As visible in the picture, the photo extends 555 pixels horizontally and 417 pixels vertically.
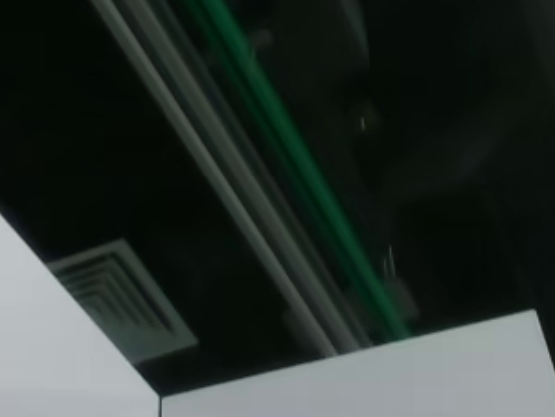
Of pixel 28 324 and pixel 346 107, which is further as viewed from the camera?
pixel 346 107

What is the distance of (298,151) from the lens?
292.0cm

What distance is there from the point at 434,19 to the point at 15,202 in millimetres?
1246

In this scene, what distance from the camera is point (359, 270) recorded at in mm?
3233

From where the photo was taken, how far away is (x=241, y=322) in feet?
11.58

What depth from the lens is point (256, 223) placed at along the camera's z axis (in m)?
3.01

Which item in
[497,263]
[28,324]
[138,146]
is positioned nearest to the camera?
[28,324]

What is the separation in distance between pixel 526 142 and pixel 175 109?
45.95 inches

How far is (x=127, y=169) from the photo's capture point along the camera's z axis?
302.3 centimetres

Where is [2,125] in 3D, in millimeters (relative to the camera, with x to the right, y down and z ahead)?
(-713, -215, 2868)

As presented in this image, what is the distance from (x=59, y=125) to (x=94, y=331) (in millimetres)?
1850

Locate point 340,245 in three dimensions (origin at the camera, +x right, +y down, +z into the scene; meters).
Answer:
(0.177, 0.103, 3.156)

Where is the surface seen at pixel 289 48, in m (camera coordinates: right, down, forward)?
(0.033, -0.432, 3.003)

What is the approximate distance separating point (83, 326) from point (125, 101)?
1.82 metres

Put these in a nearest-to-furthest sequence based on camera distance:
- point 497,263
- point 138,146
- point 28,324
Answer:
point 28,324, point 138,146, point 497,263

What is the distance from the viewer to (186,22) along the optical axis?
8.570 feet

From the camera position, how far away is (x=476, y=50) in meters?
3.08

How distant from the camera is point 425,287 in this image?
147.09 inches

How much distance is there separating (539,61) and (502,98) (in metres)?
0.15

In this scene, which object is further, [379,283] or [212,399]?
[379,283]

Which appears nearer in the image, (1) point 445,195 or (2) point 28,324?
(2) point 28,324

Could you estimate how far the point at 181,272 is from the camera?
3.34 m

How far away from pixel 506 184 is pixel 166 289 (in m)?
1.07
